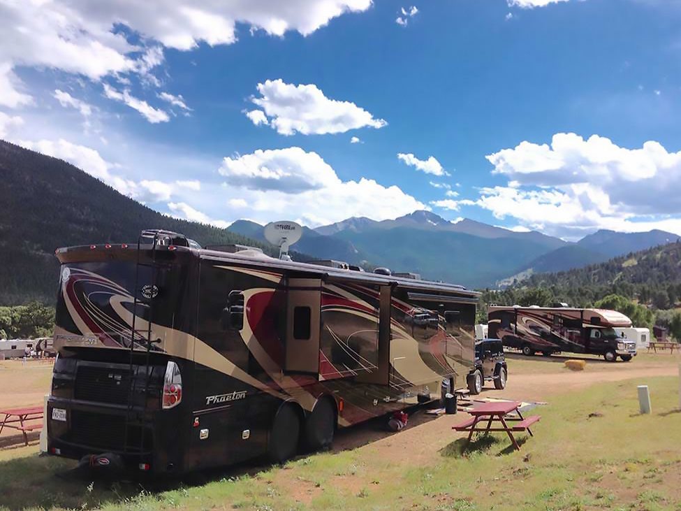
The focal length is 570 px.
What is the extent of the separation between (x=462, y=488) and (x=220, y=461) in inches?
131

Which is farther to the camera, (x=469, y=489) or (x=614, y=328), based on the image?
(x=614, y=328)

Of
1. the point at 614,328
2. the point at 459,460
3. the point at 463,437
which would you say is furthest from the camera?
the point at 614,328

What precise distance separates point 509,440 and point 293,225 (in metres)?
8.23

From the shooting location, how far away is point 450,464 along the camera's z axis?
9.11 m

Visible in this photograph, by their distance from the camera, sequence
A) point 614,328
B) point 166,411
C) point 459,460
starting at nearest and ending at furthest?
point 166,411 < point 459,460 < point 614,328

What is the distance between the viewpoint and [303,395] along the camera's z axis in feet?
31.9

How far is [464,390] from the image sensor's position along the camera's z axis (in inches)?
721

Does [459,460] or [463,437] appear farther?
[463,437]

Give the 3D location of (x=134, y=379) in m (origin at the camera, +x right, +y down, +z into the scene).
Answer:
(-2.70, 1.63, 7.47)

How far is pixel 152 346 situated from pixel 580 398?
41.2ft

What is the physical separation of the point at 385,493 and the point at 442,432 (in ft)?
15.4

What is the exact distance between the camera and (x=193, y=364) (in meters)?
7.57

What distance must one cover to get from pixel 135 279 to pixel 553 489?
593 centimetres

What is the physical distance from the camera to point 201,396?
765cm

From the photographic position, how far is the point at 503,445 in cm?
991

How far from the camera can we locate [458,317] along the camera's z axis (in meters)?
16.0

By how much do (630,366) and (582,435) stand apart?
23.0 metres

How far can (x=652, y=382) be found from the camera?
18226 millimetres

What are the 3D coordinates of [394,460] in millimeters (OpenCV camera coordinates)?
(952, 3583, 10012)

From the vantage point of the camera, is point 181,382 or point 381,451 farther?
point 381,451

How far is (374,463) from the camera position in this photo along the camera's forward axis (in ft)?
31.8

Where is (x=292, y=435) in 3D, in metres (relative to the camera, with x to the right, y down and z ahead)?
(-0.81, 3.02, 9.58)
